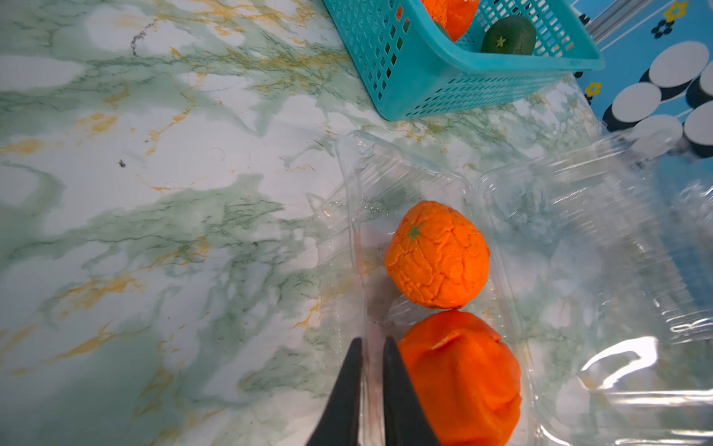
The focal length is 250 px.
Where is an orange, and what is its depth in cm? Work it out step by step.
Pixel: (436, 261)
Edges: (394, 234), (485, 283)
Size in pixels = sqrt((485 - 394)**2 + (283 - 234)**2) = 103 px
True size ~ 6.2 cm
Distance from the camera = focal length * true size / size in pixels = 250 * 6.2 / 103 = 15.0 cm
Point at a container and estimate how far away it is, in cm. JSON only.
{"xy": [595, 299], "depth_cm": 31.7}
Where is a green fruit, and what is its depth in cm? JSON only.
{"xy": [511, 36], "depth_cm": 34.8}
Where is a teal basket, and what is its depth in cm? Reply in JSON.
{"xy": [424, 75], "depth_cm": 19.2}
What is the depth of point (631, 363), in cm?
30.3
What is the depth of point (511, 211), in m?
0.30
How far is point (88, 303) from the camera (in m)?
0.12
